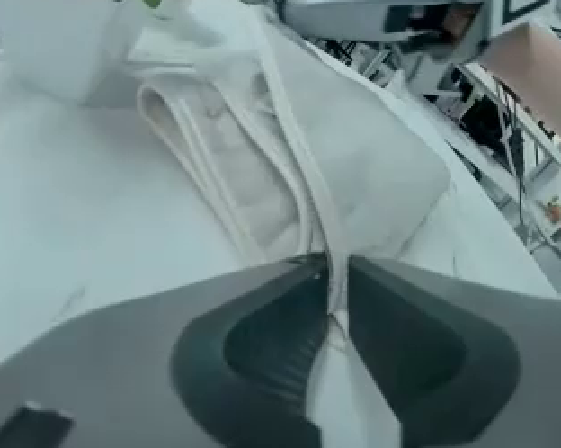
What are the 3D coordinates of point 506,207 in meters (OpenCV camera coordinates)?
(2.216, -0.005, 2.197)

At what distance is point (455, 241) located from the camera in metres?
0.275

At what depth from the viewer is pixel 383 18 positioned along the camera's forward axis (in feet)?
0.382

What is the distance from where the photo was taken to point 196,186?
152 millimetres

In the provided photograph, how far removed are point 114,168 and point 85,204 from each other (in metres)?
0.025

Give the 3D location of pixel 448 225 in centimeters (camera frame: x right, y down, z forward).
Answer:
(19.4, 1.3, 28.9)

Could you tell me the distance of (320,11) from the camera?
0.115 m

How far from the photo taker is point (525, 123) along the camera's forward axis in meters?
1.097

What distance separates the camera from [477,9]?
0.096 meters

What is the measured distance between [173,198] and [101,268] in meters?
0.049

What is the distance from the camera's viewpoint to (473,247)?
291 millimetres

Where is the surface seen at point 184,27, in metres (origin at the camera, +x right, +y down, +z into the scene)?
(-0.112, -0.195, 0.234)

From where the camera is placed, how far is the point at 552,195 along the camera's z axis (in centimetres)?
182.8

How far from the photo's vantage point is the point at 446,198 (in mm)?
334
